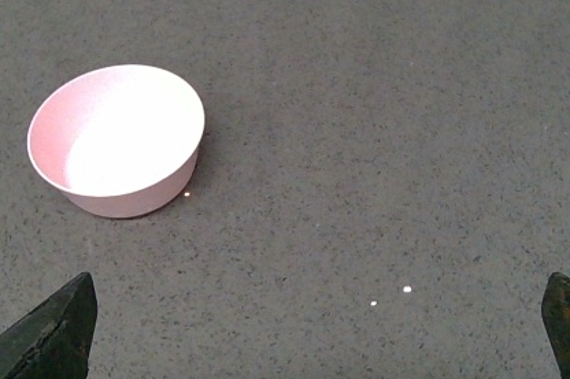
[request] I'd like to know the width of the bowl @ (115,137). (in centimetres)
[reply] Best guess: 11.7 cm.
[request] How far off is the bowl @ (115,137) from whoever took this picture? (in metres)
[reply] Roughly 0.427 m from the viewpoint.
